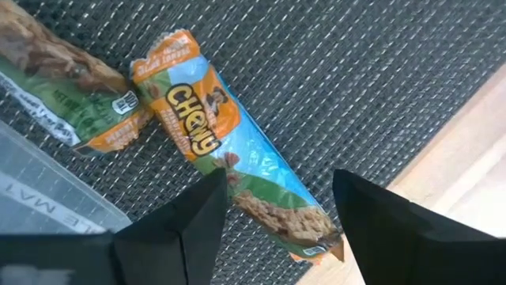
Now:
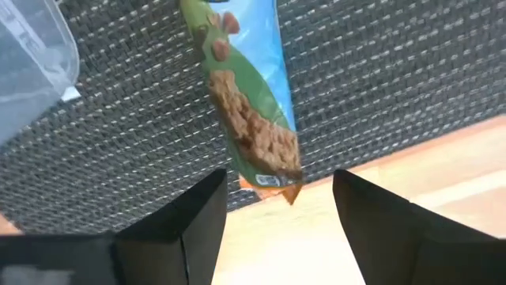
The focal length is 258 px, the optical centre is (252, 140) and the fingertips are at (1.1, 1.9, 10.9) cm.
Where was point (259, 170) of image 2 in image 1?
[304, 246]
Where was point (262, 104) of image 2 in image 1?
[280, 200]
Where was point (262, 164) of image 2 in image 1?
[303, 242]
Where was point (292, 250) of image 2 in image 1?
out of view
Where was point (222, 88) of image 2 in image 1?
[246, 203]
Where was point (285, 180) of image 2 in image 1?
[327, 244]
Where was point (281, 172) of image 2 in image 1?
[321, 241]
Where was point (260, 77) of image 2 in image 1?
[267, 181]
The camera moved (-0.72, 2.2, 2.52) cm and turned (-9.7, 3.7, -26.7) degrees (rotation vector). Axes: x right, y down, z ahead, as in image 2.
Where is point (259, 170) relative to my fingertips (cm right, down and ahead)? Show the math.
Match in image 1: (304, 246)
Lens distortion: small
Corrected for the turn = (304, 246) rotated by (9.7, -3.7, 26.7) degrees = (245, 206)
Shift in y = 206 − 170 = 36 px
Pixels from centre = 206 − 140 = 66 px
Depth = (focal length × move down − pixels from centre × move ahead) ÷ shift = (258 × 2.2 − 66 × 2.52) ÷ 36 = (567.6 − 166.32) ÷ 36 = 401.28 ÷ 36 = 11.1 cm
Right of the camera = (x − centre x) × depth ÷ focal length = (259 − 252) × 11.1 ÷ 258 = 0.3 cm
Down from the camera = (y − centre y) × depth ÷ focal length = (170 − 140) × 11.1 ÷ 258 = 1.3 cm
From the fingertips = (right, down, depth) − fingertips = (0.3, 1.3, 11.1) − (1.1, 1.9, 10.9) = (-0.8, -0.6, 0.2) cm
Is that point where the fingertips would close? yes
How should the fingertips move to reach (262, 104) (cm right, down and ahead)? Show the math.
Match in image 1: (280, 200)
Lens distortion: small
Corrected for the turn = (280, 200) rotated by (9.7, -3.7, 26.7) degrees = (244, 159)
Shift in y = 159 − 104 = 55 px
Pixels from centre = 159 − 140 = 19 px
Depth = (focal length × move down − pixels from centre × move ahead) ÷ shift = (258 × 2.2 − 19 × 2.52) ÷ 55 = (567.6 − 47.88) ÷ 55 = 519.72 ÷ 55 = 9.4 cm
Right of the camera = (x − centre x) × depth ÷ focal length = (262 − 252) × 9.4 ÷ 258 = 0.4 cm
Down from the camera = (y − centre y) × depth ÷ focal length = (104 − 140) × 9.4 ÷ 258 = -1.3 cm
From the fingertips = (right, down, depth) − fingertips = (0.4, -1.3, 9.4) − (1.1, 1.9, 10.9) = (-0.7, -3.2, -1.5) cm
Is that point where the fingertips would close? no
